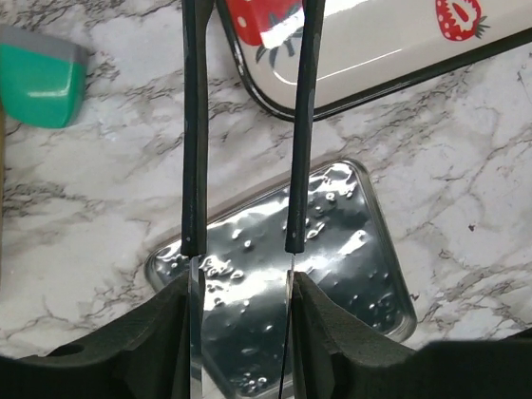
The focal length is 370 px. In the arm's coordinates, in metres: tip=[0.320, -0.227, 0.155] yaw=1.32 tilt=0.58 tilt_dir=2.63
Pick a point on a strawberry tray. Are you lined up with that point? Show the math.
Strawberry tray: pixel (384, 46)
Where the gripper would land: (221, 199)
Error right in the picture ~ 0.114 m
Error up in the picture ~ 0.106 m
Picture right, in the arm's axes = (cos(yaw), sin(yaw)) = (cos(1.32), sin(1.32)) = (0.248, 0.969)
Picture up, in the arm's axes = (-sin(yaw), cos(yaw)) = (-0.969, 0.248)
Move = error right * picture right + error up * picture up = 0.114 * (0.248, 0.969) + 0.106 * (-0.969, 0.248) = (-0.074, 0.137) m
New position = tip + move = (0.320, -0.227) + (-0.074, 0.137) = (0.246, -0.090) m
Length of the move = sqrt((-0.074)**2 + 0.137**2) = 0.156 m
Lined up (within 0.02 m)? 0.156 >= 0.02, so no
